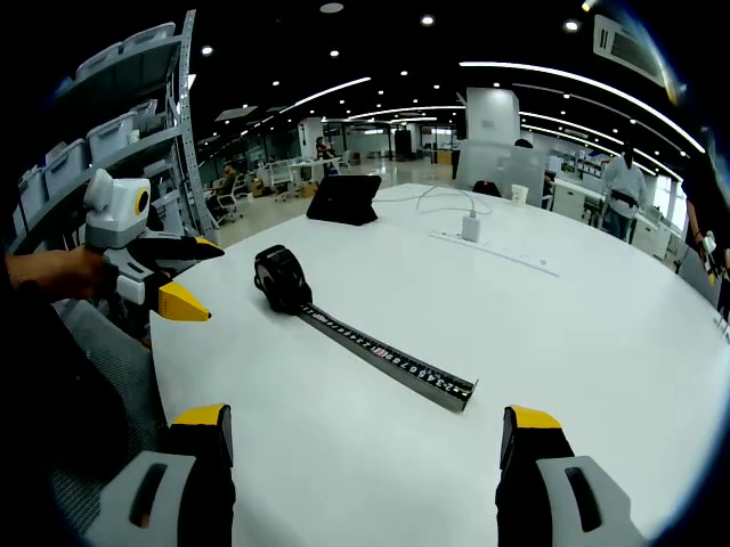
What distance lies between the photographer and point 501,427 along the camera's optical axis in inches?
6.53

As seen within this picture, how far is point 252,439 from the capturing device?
0.17 m

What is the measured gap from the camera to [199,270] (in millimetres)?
501

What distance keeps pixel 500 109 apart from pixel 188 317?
5434 millimetres

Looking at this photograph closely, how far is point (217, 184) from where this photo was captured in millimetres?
4356

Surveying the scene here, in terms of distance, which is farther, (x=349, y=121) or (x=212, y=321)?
(x=349, y=121)

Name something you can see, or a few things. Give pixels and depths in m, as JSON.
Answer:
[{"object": "black tape measure", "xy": [276, 275], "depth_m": 0.303}]

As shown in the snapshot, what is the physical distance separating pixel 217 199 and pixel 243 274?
15.047ft

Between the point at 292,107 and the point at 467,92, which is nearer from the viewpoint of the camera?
the point at 467,92

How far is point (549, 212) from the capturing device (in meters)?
0.68

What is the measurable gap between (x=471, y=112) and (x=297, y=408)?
5.44 m

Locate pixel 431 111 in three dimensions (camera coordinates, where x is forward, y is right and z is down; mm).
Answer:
(4571, 1557, -4361)

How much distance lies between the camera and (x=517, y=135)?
10.841 ft

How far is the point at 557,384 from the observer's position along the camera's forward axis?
0.609ft

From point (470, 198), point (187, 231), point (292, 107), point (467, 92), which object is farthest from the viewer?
point (292, 107)

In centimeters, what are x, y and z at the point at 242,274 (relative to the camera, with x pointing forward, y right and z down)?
(45.0, -25.8, -3.2)

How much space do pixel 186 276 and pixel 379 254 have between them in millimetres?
483

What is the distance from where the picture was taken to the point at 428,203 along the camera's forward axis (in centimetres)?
73.6
